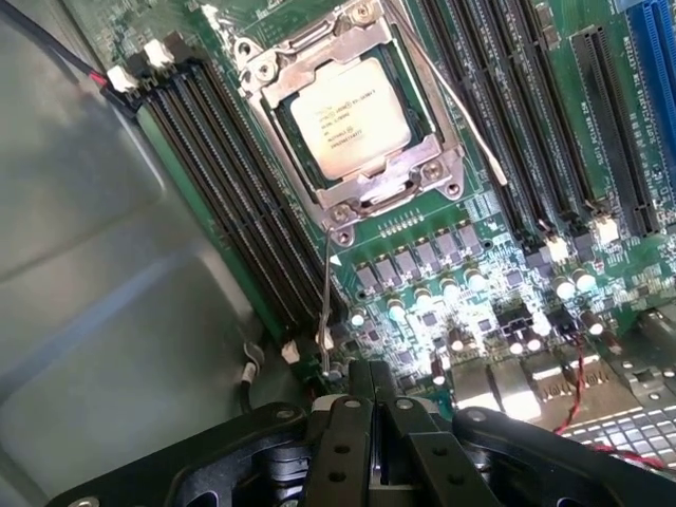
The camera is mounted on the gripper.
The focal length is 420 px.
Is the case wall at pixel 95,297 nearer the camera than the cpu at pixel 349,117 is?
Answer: yes
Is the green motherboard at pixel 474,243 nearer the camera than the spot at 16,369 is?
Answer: no
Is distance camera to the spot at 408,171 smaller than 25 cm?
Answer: yes
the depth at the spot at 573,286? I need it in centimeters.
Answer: 19.4 cm
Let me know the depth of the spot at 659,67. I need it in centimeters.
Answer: 15.6 cm
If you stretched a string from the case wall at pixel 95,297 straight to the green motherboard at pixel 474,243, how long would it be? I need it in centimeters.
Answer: 15.7 cm
